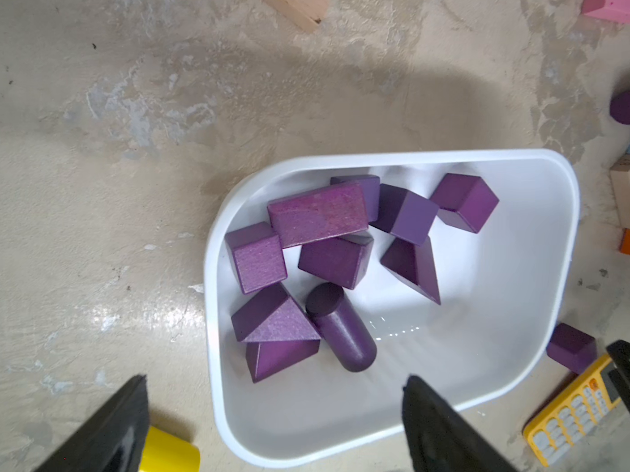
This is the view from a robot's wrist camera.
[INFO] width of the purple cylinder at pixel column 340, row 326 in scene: 1.1 in
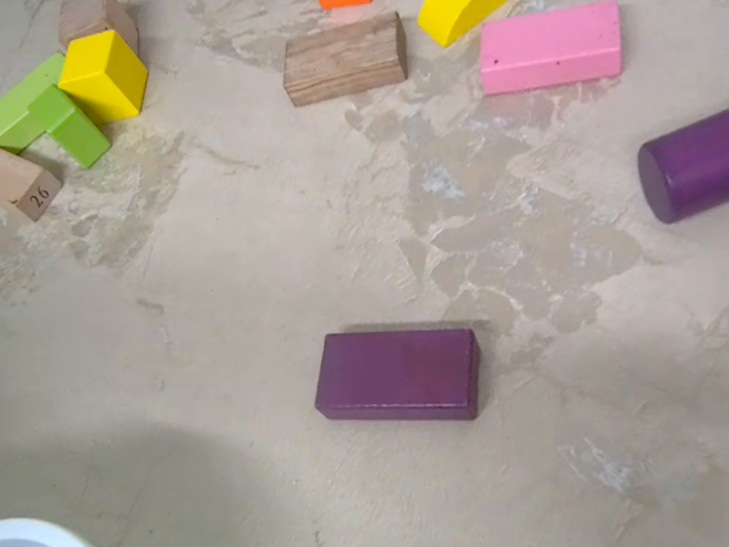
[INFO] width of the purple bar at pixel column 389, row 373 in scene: 1.2 in
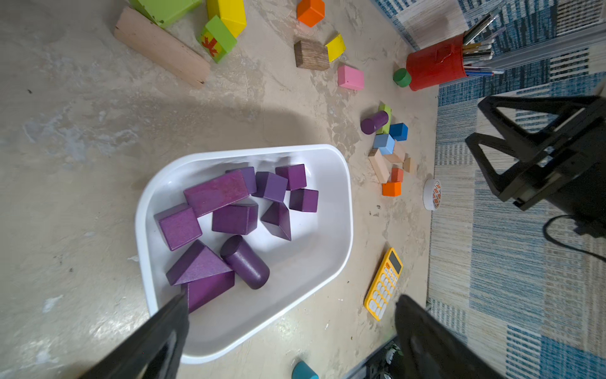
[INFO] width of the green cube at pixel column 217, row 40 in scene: 1.3 in
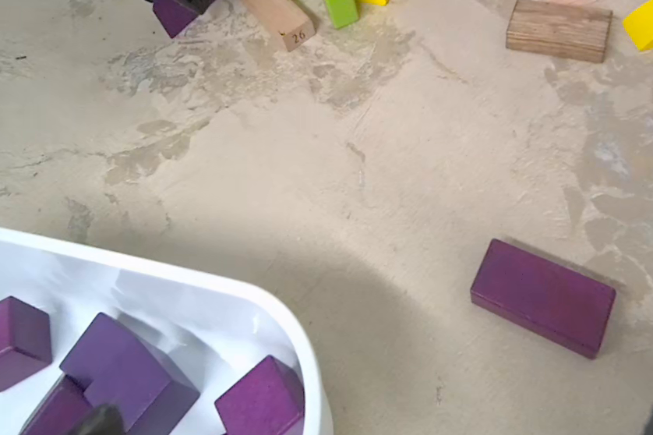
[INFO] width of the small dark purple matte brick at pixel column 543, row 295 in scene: 1.2 in
